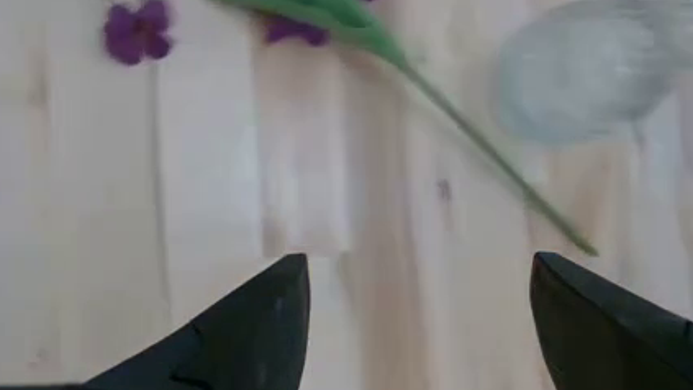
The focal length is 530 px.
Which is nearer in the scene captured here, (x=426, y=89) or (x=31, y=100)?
(x=31, y=100)

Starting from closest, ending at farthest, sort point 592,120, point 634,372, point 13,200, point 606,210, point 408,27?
point 634,372 → point 13,200 → point 592,120 → point 408,27 → point 606,210

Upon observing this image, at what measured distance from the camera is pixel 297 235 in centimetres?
26.2

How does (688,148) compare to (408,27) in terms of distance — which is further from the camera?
(688,148)

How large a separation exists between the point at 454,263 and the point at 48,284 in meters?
0.194

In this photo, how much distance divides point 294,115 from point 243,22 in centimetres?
5.2

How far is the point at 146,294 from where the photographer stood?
0.777ft

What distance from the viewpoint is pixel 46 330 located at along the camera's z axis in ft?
0.732

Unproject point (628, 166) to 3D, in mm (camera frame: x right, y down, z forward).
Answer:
(187, -19, 340)

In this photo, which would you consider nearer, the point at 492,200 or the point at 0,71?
the point at 0,71

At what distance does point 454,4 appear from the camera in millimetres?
304

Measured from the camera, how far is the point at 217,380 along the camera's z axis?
6.1 cm

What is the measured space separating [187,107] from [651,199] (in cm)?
29.7

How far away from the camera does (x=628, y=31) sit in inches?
8.74

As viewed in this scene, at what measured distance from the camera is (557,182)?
12.56 inches

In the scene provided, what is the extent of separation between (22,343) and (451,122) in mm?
229

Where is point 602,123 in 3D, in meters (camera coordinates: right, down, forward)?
(0.128, -0.036, 0.257)

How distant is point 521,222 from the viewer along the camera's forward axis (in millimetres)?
308

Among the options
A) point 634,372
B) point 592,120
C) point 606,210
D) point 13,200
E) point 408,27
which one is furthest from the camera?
point 606,210

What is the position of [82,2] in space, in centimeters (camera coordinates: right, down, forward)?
(-11.7, -8.5, 23.8)

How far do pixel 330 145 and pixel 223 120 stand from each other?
0.176 feet

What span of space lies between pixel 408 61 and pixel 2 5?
19.1 cm

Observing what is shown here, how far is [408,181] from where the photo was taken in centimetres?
28.5
